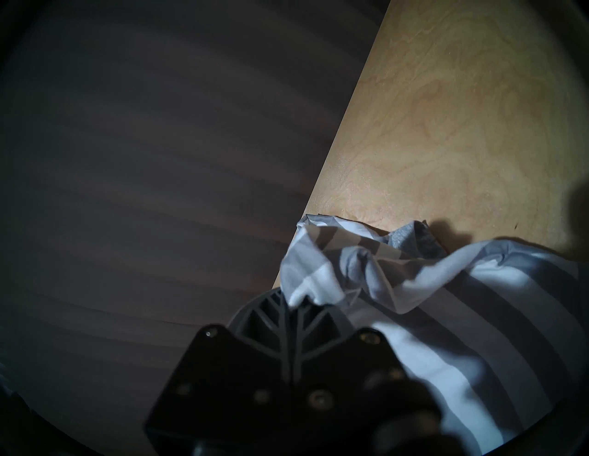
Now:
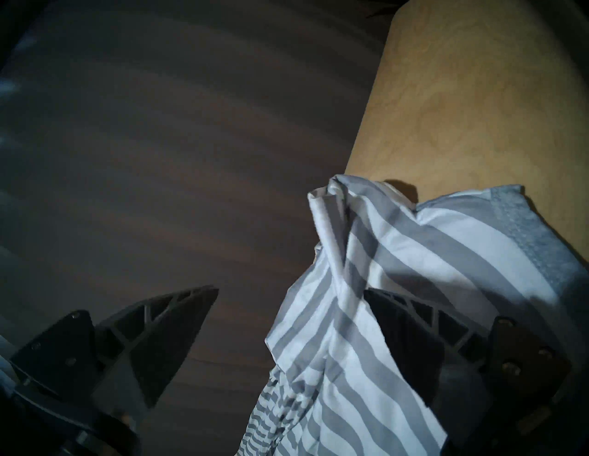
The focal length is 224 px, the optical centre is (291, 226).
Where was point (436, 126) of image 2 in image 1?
[431, 116]
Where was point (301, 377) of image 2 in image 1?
hidden
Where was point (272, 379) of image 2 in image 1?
hidden
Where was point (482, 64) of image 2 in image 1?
[486, 61]
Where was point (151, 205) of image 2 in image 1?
[119, 166]
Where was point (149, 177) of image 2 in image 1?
[116, 136]
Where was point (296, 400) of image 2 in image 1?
hidden
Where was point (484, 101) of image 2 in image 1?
[484, 100]
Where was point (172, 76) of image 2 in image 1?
[146, 27]
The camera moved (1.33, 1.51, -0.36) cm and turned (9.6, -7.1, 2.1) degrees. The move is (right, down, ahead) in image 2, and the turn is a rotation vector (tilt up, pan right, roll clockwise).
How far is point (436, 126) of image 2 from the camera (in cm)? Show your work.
Same point in image 1: (431, 116)
Lens distortion: too large to triangulate
Depth by eye ~ 17.1 cm
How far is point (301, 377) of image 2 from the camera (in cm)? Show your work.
Same point in image 1: hidden, so can't triangulate
Depth by eye ~ 21.1 cm
